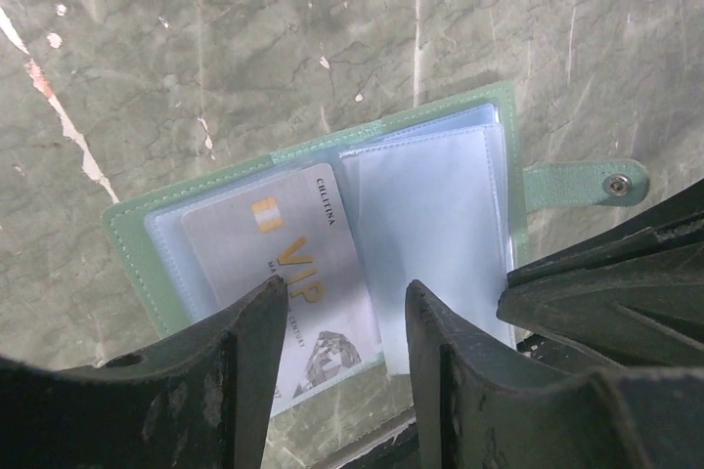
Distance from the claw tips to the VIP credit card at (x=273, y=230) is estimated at 0.032 m.
